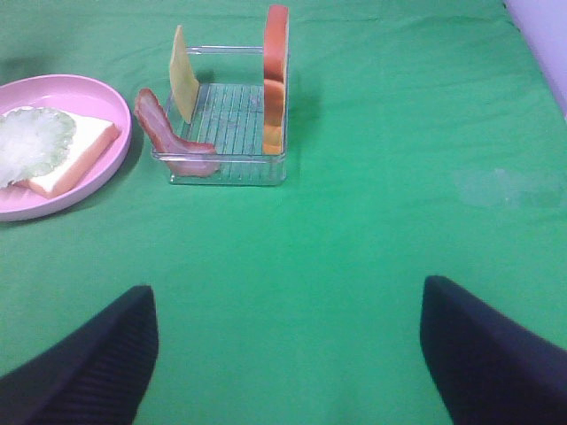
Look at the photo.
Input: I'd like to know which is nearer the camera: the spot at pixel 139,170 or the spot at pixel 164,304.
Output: The spot at pixel 164,304
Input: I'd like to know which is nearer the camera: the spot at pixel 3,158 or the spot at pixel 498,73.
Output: The spot at pixel 3,158
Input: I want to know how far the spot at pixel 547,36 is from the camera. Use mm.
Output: 612 millimeters
